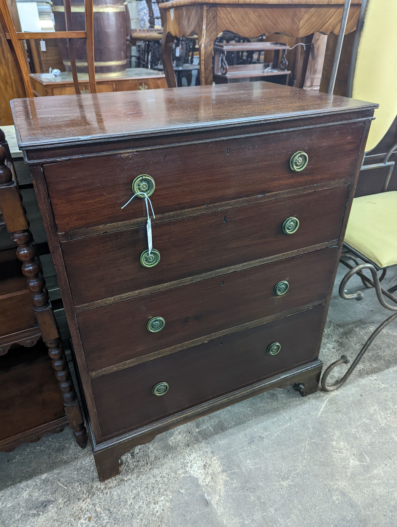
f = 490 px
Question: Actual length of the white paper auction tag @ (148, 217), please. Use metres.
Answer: 0.156m

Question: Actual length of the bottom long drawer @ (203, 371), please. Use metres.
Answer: 0.768m

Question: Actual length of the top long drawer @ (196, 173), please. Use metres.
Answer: 0.771m

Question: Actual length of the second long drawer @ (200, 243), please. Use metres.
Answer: 0.765m

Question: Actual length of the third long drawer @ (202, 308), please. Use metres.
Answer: 0.765m

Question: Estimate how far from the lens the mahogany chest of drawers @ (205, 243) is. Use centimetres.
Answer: 131.8cm

